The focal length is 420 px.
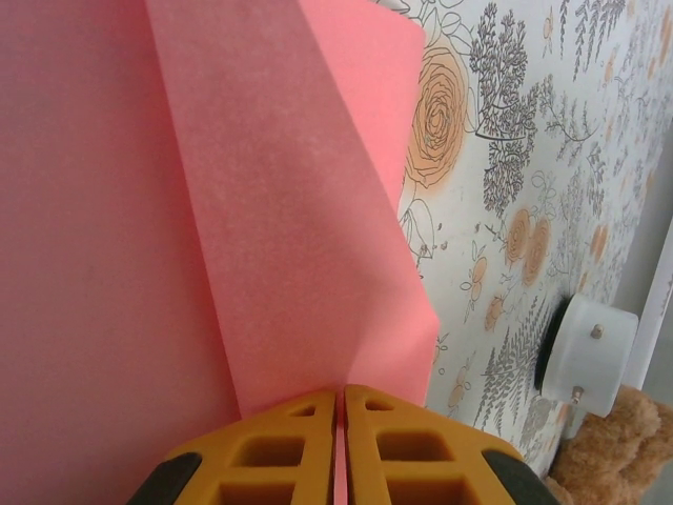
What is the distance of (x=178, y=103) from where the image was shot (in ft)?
0.198

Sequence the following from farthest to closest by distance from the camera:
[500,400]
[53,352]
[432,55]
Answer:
[500,400]
[432,55]
[53,352]

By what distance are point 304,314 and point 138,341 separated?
0.101 ft

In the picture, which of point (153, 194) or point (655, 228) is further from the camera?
point (655, 228)

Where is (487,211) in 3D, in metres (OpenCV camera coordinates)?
(0.062, -0.016, 0.166)

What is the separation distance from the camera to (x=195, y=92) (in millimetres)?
61

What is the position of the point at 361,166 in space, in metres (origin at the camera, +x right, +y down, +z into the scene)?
(0.006, -0.018, 0.086)

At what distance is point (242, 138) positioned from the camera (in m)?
0.066

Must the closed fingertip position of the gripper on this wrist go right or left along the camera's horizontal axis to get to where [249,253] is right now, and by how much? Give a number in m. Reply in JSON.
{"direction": "left", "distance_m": 0.017}

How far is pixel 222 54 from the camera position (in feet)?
0.201

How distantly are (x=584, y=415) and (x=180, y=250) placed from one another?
585 millimetres

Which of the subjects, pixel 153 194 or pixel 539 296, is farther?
pixel 539 296

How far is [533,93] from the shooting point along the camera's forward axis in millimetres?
173

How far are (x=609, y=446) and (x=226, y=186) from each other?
0.574 m

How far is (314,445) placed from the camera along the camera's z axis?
0.066 metres

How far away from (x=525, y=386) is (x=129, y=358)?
0.296 metres

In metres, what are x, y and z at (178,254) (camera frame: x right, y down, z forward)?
(-0.026, 0.000, 0.069)

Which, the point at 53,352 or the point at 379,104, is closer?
the point at 53,352

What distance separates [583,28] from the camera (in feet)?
0.662

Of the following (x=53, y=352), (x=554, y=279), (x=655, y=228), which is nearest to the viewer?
(x=53, y=352)

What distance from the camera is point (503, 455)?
0.204 feet

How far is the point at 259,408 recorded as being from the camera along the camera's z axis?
8.7cm

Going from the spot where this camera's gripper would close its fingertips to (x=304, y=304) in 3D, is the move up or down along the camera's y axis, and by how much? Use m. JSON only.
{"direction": "up", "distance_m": 0.025}

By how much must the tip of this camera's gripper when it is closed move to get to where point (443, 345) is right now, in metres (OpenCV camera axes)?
(0.042, 0.002, 0.072)

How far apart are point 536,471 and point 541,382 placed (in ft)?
0.584

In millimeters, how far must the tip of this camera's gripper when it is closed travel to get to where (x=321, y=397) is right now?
11

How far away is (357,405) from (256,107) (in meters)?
0.057
